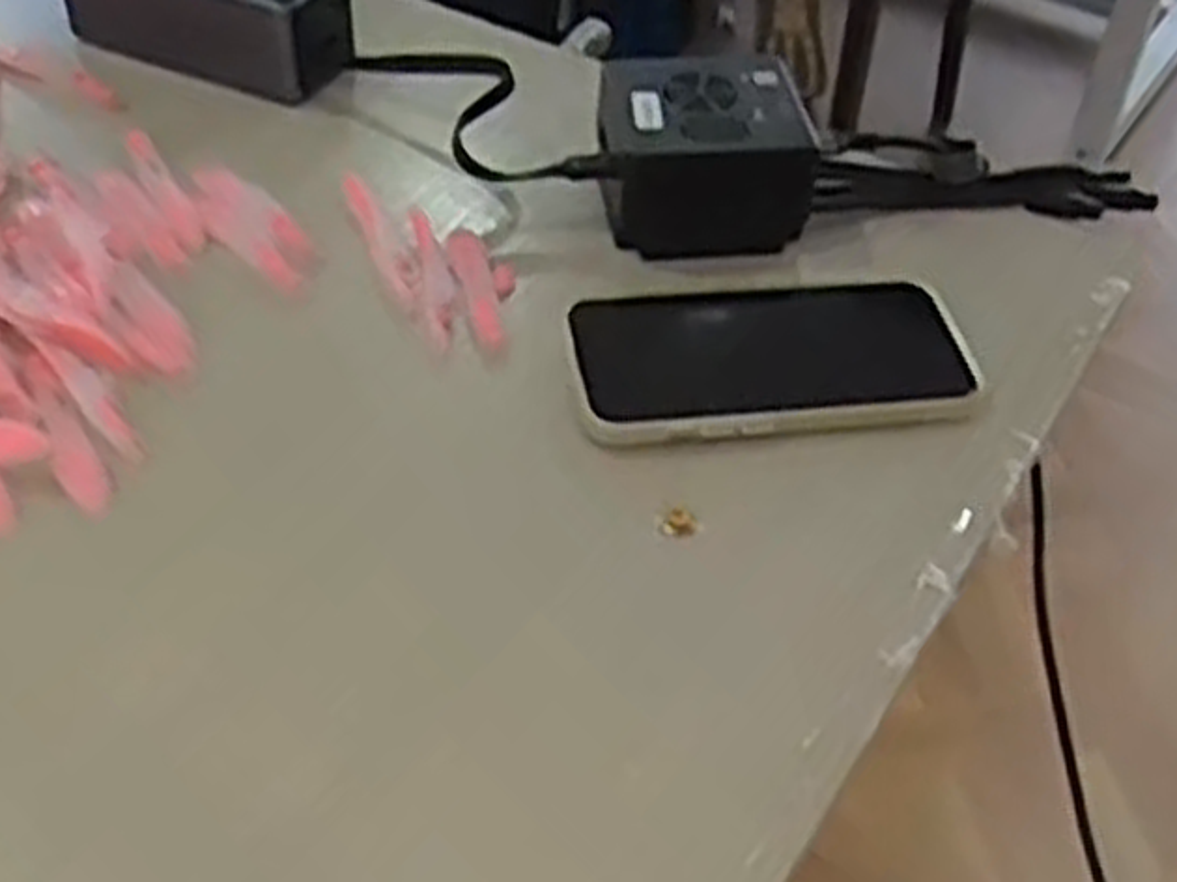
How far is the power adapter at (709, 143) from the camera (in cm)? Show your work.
Opposite edges: (600, 150), (820, 150)
True size across the view ≈ 8.8 cm
Size in the image = 820 − 600 = 220 px
Focal length ≈ 1420 px
Distance from the camera = focal length × true size ÷ size in the image = 1420 × 8.8 ÷ 220 = 56.8 cm
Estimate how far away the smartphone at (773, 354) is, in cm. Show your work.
Opposite edges: (571, 375), (967, 346)
True size across the view ≈ 14.6 cm
Size in the image = √((967 − 571)² + (375 − 346)²) = 397 px
Distance from the camera = focal length × true size ÷ size in the image = 1420 × 14.6 ÷ 397 = 52.2 cm
